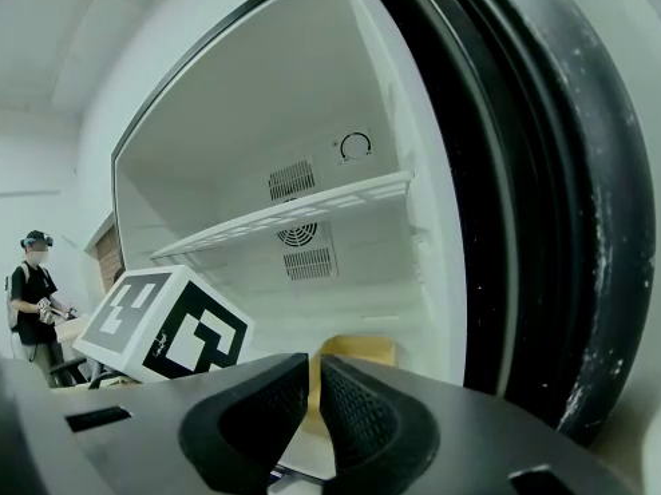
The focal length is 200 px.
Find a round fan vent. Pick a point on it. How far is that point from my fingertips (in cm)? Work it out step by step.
Where the fingertips would meet: pixel (301, 351), depth: about 10.7 cm
Round fan vent: pixel (300, 237), depth: about 35.0 cm
Ahead = object depth - fingertip depth = 35.0 - 10.7 = 24.3 cm
Right of the fingertips: about -1.7 cm
Down from the fingertips: about -8.7 cm
Straight-line distance = sqrt(ahead^2 + right^2 + down^2) = sqrt(24.3^2 + (-1.7)^2 + (-8.7)^2) = 25.9 cm
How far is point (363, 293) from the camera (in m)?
0.327
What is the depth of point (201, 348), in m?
0.098
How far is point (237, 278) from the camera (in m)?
0.426
